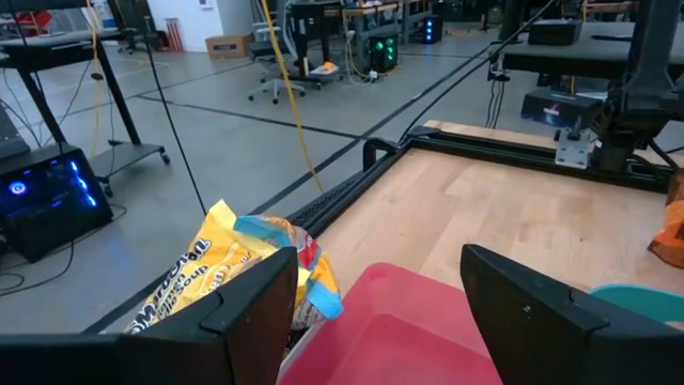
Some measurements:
From the fingertips, how far forward (along the gripper axis) is the pink bin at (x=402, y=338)? Answer in centimeters. Answer: 19.4
The pink bin sideways from the fingers: how far? Answer in centimeters. Answer: 5.0 to the right
